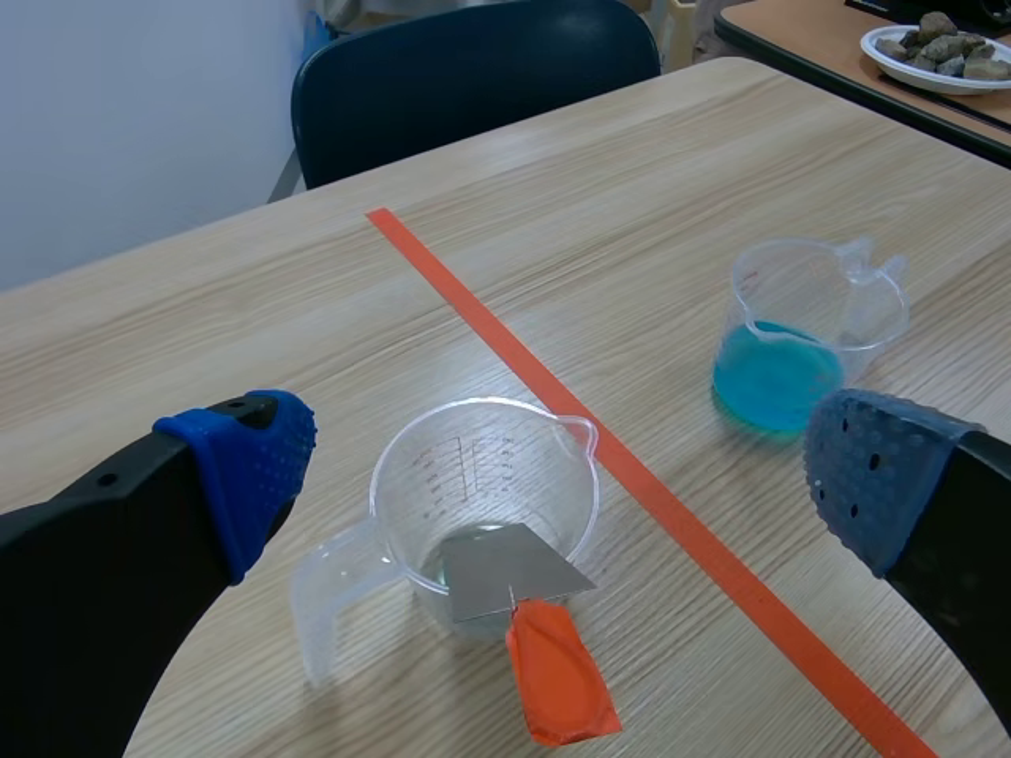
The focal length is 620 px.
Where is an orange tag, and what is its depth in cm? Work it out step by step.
Location: (563, 690)
Opposite edges: (517, 679), (592, 660)
Apparent size = sqrt((592 - 517)^2 + (679 - 660)^2) = 77 px
True size ≈ 1.9 cm
Distance from the camera = focal length * true size / apparent size = 620 * 1.9 / 77 = 15.3 cm
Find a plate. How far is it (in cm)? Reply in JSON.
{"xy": [950, 86], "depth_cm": 67.0}
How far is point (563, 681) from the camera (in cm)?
14.5
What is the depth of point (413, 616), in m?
0.305
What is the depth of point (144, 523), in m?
0.076
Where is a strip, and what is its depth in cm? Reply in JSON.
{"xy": [798, 643], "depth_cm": 29.8}
